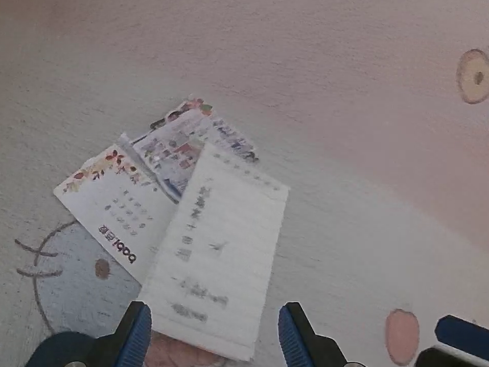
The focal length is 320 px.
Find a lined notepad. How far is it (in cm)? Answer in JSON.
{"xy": [207, 282], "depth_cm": 17.3}
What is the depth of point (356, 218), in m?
0.253
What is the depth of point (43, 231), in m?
0.151
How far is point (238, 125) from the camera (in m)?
0.232
